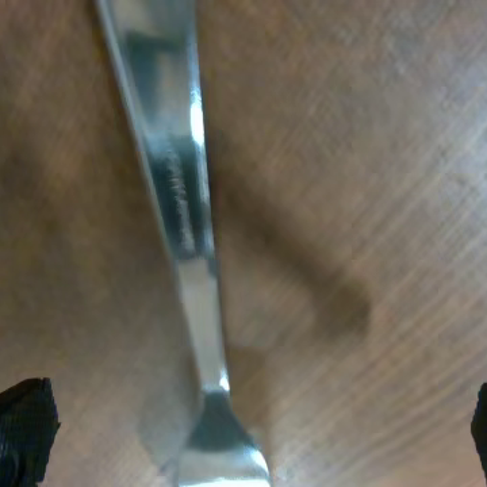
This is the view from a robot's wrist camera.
left or right from the gripper to the metal fork:
left
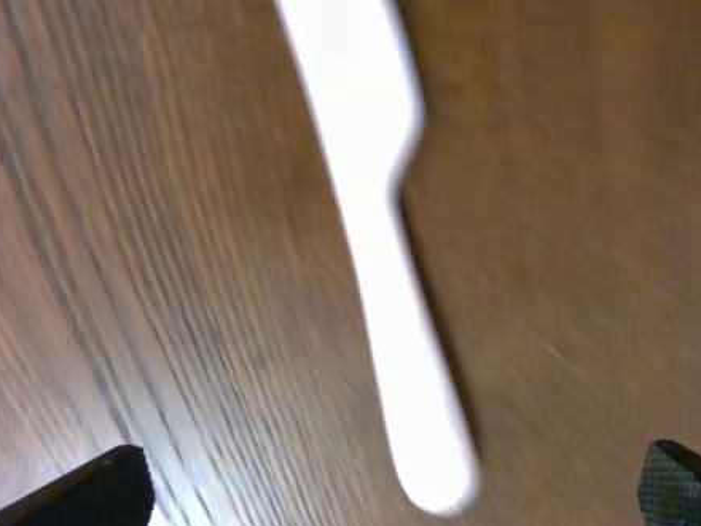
left or right from the gripper to the white plastic knife:
left
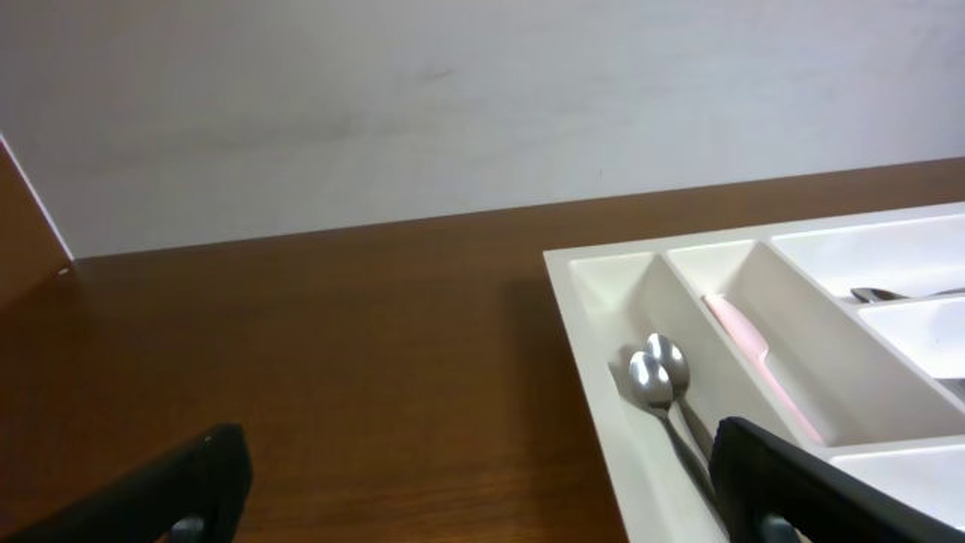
left or right from the gripper to the tray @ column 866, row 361:
right
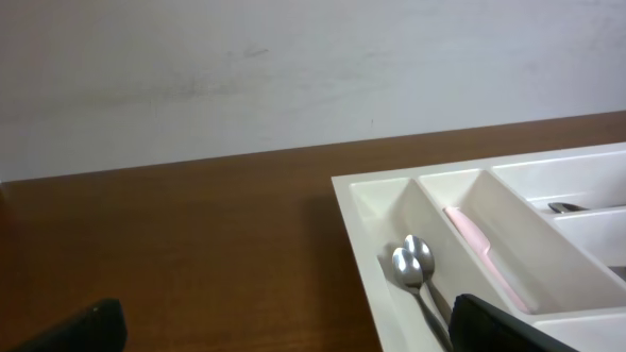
left or right from the gripper to the tray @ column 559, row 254:
right
